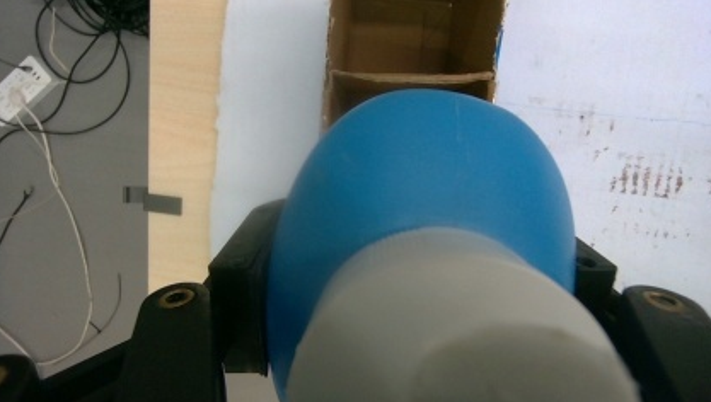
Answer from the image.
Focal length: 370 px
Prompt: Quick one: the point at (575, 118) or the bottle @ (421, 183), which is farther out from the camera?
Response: The point at (575, 118)

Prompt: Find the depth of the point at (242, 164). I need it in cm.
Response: 39.0 cm

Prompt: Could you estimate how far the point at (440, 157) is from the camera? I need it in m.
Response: 0.077 m

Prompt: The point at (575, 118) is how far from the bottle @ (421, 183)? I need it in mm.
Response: 371 mm

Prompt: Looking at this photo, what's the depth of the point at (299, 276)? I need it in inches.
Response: 3.1 in

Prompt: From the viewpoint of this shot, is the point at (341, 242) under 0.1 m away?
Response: Yes

